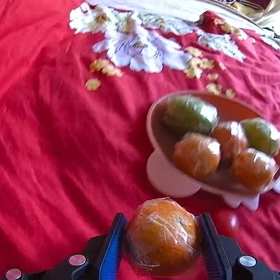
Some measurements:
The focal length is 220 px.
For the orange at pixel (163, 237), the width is 3.5 cm.
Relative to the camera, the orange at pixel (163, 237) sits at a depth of 9.6 cm.
